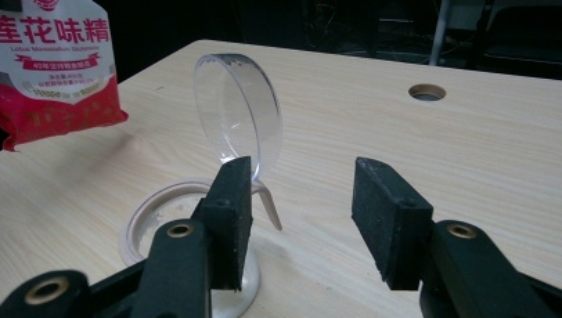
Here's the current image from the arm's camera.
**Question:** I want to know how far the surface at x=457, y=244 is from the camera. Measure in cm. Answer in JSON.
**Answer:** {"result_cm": 6.2}

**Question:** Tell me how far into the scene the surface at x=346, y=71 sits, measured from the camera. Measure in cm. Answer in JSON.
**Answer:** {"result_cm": 51.3}

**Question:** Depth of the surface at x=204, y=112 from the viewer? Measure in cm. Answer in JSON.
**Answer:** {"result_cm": 20.9}

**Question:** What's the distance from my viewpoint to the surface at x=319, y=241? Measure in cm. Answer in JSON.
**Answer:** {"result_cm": 27.9}

